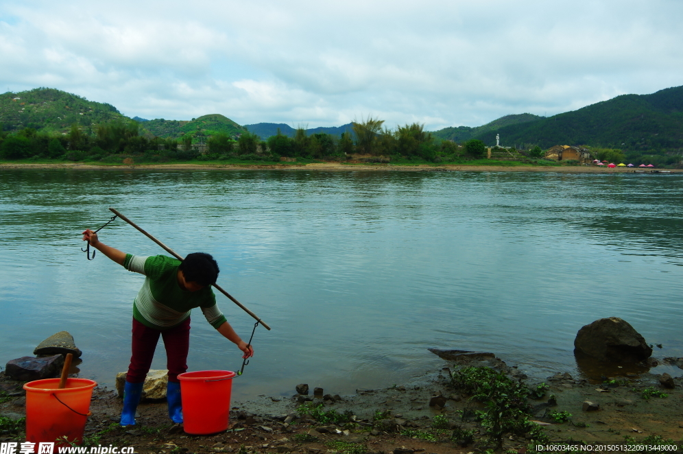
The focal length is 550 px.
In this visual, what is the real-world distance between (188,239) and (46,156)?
2740 inches

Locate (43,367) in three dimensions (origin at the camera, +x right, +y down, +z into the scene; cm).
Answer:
(-334, 157, 616)

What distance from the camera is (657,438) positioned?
14.6ft

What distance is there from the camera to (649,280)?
11757 millimetres

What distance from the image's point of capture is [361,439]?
4634 mm

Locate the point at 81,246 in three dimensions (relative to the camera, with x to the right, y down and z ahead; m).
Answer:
(-6.95, 0.52, 14.68)

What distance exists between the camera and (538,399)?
5.74 m

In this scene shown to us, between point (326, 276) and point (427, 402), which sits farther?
point (326, 276)

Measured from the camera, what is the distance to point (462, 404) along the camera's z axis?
18.5 feet

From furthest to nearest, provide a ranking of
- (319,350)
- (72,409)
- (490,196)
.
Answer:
(490,196)
(319,350)
(72,409)

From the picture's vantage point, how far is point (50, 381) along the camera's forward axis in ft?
14.5

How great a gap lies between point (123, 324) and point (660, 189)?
155 feet

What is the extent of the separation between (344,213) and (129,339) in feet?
55.9

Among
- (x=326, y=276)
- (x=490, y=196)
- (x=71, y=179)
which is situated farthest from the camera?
(x=71, y=179)

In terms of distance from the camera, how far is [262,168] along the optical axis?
7293 centimetres

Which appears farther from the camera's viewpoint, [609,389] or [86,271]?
[86,271]

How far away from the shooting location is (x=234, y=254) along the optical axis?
13953mm

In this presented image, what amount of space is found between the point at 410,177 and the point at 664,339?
52.3m

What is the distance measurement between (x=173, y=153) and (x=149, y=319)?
7702 cm

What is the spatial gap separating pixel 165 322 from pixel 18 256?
10740 millimetres

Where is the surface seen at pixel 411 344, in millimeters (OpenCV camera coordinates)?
(972, 1643, 7691)

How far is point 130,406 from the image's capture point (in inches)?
185

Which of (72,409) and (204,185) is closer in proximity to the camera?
(72,409)
